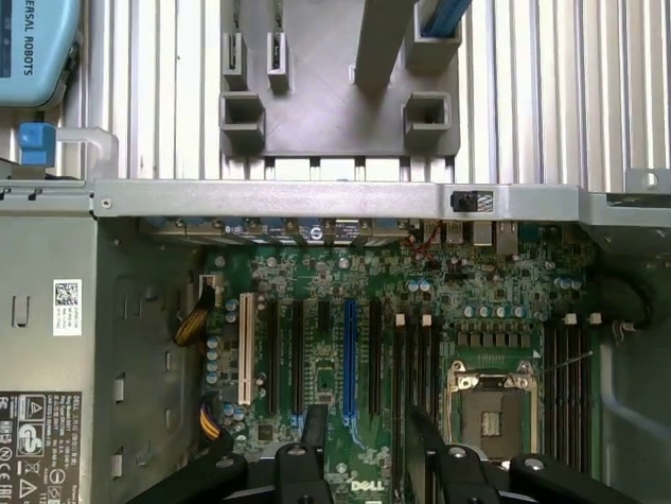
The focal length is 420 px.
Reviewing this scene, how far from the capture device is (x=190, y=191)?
0.616 feet

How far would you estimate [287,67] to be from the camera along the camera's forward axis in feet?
1.147

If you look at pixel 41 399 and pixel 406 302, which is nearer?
pixel 41 399

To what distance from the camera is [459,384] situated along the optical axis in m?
0.333

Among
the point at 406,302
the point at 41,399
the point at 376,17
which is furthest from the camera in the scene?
the point at 406,302

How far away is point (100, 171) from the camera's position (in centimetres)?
22.0

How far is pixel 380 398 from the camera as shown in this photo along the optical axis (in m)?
0.334

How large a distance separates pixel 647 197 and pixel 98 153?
286mm

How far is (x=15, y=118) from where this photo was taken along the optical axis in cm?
35.0

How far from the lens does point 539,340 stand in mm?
341

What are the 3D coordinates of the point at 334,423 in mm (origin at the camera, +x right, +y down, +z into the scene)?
(-1, 139, 334)

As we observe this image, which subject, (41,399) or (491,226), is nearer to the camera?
(41,399)

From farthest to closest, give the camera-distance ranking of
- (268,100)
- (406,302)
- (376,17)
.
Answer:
(268,100)
(406,302)
(376,17)

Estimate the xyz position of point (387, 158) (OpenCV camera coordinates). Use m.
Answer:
(0.045, -0.082, 0.366)

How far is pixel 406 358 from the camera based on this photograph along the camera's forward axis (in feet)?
1.100

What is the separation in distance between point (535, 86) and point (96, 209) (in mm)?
371

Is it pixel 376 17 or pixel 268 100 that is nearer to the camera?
pixel 376 17

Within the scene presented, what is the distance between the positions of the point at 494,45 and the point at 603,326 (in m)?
0.263

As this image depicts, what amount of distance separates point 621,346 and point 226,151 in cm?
36.0

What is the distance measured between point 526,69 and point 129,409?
411mm

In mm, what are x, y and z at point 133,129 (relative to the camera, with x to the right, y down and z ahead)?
(-178, -107, 366)

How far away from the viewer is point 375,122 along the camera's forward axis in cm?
36.5

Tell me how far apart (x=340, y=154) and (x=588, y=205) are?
20.7 centimetres
